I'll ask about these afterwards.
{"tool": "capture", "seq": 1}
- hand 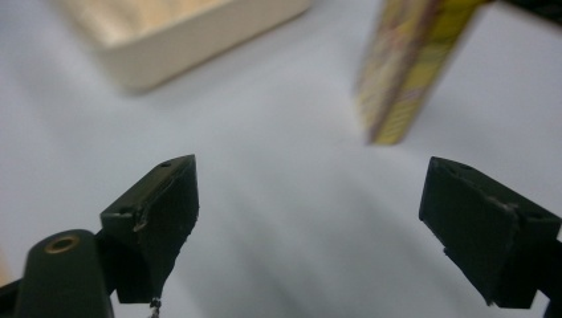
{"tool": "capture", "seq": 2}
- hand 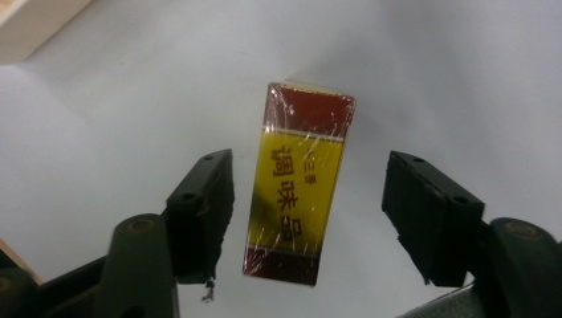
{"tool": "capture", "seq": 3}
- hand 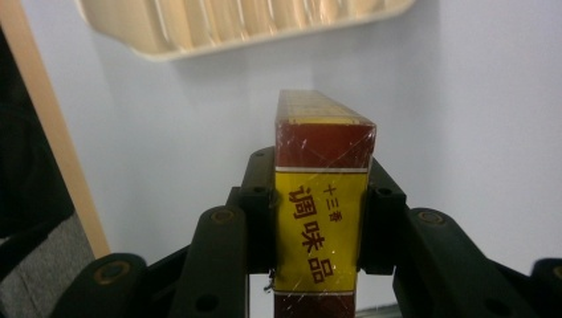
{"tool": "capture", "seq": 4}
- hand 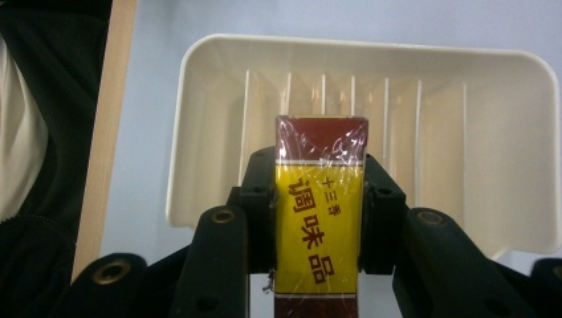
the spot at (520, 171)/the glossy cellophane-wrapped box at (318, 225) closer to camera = the glossy cellophane-wrapped box at (318, 225)
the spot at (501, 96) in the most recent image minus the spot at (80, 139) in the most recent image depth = -0.097 m
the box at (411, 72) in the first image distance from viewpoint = 0.156 m
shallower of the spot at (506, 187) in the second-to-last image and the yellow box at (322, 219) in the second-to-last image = the yellow box at (322, 219) in the second-to-last image
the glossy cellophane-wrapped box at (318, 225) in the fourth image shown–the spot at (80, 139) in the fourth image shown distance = 0.312 m
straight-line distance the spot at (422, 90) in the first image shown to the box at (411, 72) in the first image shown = 0.017 m
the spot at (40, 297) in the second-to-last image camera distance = 1.162 m
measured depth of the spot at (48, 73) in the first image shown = 0.229 m
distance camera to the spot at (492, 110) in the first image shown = 0.230 m
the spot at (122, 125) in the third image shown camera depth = 0.278 m
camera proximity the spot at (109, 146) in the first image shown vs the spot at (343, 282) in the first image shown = the spot at (343, 282) in the first image shown
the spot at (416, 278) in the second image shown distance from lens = 0.232 m
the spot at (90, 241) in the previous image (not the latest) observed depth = 0.324 m
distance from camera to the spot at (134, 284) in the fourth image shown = 0.055 m
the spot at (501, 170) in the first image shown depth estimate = 0.200 m
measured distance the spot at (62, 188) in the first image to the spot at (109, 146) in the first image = 0.037 m
